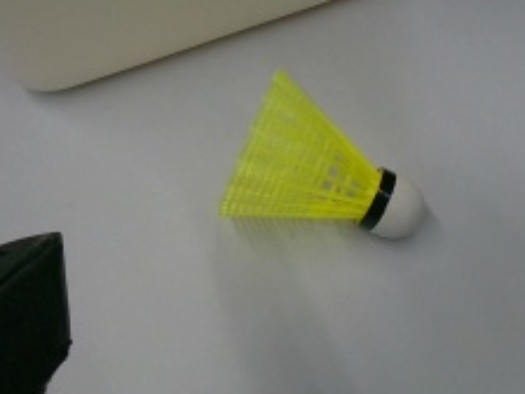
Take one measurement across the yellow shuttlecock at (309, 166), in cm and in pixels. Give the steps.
Physical span ≈ 7.9 cm
Edge pixels: (247, 141), (425, 213)
Span in pixels = √((425 − 247)² + (213 − 141)²) = 192 px
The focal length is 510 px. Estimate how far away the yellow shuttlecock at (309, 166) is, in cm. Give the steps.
Depth = focal length × physical span / span in pixels = 510 × 7.9 / 192 = 21.0 cm
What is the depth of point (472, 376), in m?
0.19
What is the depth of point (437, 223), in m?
0.22
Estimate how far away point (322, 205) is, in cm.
20.8
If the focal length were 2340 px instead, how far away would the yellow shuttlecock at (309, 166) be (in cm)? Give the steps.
Depth = focal length × physical span / span in pixels = 2340 × 7.9 / 192 = 96.3 cm
